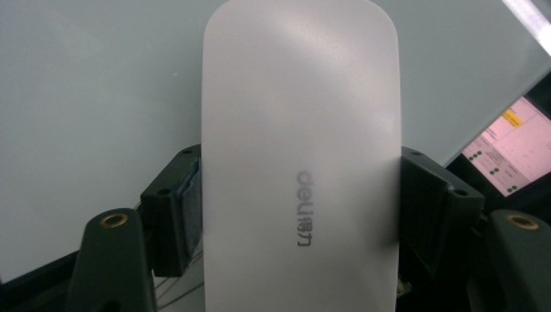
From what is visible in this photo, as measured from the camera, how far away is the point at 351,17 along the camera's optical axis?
0.291 ft

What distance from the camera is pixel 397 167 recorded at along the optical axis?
0.089 metres

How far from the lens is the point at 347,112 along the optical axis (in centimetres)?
8.8

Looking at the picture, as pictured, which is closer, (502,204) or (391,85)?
(391,85)

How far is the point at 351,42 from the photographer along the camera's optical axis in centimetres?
8.8

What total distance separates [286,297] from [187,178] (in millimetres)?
48

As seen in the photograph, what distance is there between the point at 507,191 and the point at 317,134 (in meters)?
1.617

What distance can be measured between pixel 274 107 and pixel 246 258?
0.157 feet

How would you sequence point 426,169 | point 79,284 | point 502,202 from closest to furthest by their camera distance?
1. point 79,284
2. point 426,169
3. point 502,202

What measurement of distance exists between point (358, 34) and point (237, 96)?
0.043 metres

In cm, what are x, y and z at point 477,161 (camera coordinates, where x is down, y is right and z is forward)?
(2.9, 97.2, 134.5)

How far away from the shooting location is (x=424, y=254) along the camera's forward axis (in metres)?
0.079

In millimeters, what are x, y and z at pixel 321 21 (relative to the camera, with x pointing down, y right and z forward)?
(-42, 15, 89)

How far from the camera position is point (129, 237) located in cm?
6.1

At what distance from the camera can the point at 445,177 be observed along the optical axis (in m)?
0.074

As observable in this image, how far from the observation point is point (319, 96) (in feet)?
0.289

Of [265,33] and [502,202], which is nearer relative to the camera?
[265,33]

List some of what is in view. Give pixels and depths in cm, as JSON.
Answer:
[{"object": "white eraser", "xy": [299, 156], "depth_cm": 8.8}]
